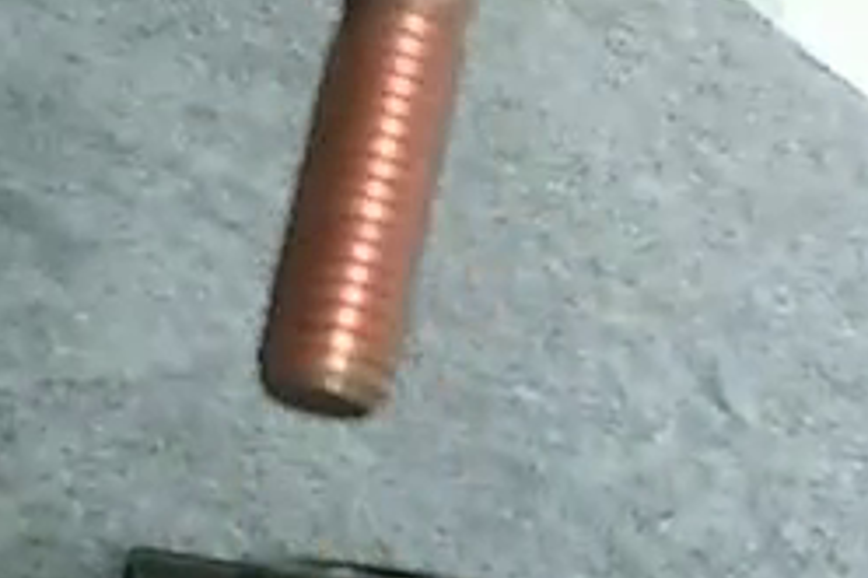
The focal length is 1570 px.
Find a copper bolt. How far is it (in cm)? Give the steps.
Pixel: (362, 194)
Edges: (321, 93), (451, 121)
Size in the image = sqrt((451 - 321)**2 + (121 - 93)**2) = 133 px
Physical size ~ 1.0 cm
Distance from the camera = focal length * physical size / size in the image = 1570 * 1.0 / 133 = 11.8 cm
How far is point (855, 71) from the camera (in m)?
0.438
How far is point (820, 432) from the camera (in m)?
0.327
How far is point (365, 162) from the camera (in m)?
0.117
